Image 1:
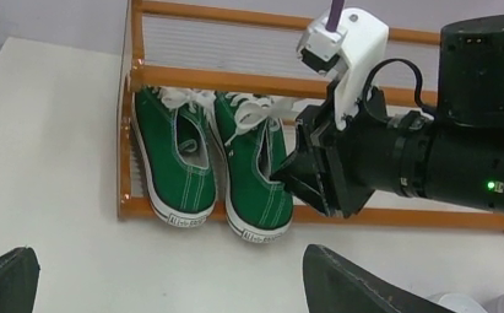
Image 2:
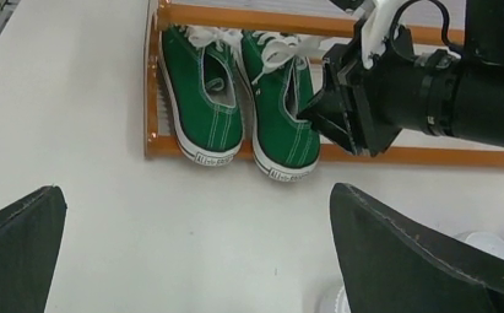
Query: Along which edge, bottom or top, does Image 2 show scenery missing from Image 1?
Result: bottom
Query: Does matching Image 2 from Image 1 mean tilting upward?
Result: no
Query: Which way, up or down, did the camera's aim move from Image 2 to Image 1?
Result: up
